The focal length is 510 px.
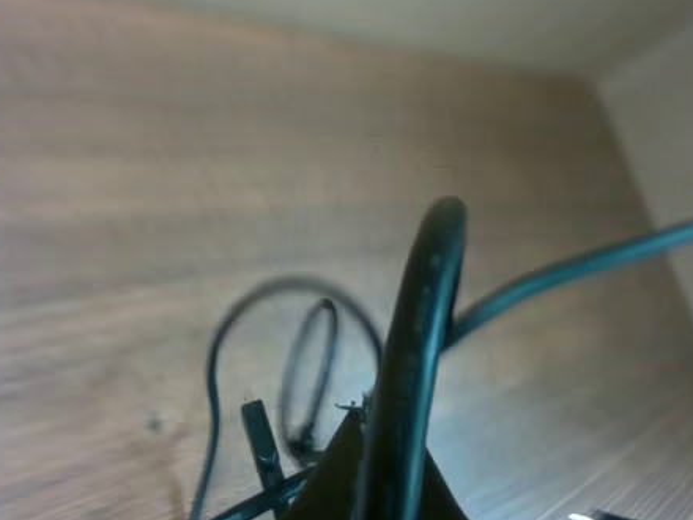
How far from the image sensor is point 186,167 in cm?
38.9

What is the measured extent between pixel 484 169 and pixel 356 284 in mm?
248

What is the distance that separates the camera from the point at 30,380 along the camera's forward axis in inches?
11.70

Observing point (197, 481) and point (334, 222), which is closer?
point (197, 481)

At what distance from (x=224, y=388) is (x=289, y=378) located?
48 mm

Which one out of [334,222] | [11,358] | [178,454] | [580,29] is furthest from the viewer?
[580,29]

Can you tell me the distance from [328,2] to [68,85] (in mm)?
244

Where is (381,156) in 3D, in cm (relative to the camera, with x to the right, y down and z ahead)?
(3.6, -10.2, 50.1)

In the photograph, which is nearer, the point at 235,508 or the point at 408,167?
the point at 235,508

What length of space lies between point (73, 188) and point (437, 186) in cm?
33.2

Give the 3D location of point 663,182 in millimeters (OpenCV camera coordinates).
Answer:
(496, -122, 758)

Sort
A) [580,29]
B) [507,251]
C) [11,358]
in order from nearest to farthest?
[11,358] → [507,251] → [580,29]

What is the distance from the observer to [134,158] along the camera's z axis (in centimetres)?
37.0

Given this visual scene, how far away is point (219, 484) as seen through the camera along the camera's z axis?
32.9 centimetres

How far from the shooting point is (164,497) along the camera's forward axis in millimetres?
311

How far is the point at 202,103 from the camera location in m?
0.415

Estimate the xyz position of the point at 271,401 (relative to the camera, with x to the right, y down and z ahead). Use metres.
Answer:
(-0.052, 0.099, 0.364)

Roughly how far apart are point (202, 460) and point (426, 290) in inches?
11.87

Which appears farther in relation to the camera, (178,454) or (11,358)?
(178,454)

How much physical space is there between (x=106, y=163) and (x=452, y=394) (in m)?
0.331

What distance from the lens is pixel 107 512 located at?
295 millimetres

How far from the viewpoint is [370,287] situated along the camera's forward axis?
442 millimetres

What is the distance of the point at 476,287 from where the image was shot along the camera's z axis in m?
0.512
